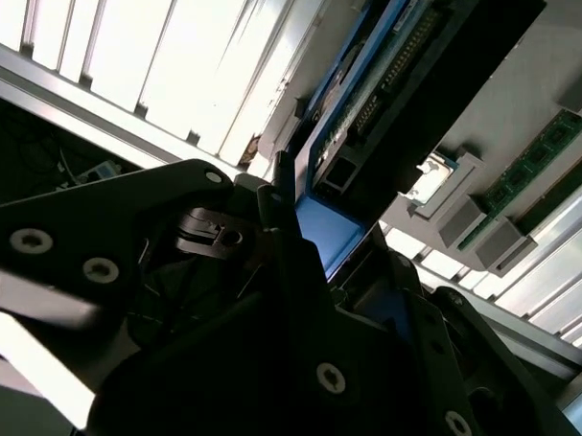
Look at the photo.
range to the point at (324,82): 8.6in
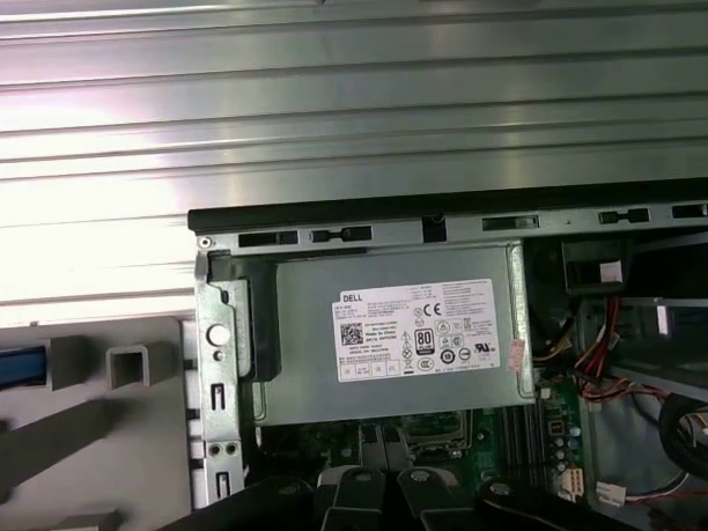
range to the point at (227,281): 8.0in
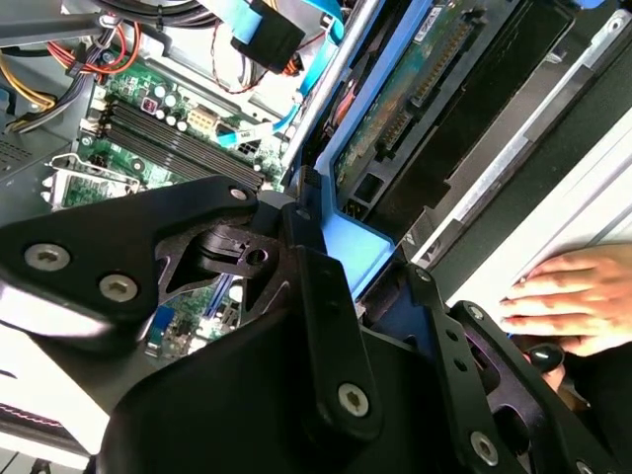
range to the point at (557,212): 14.2in
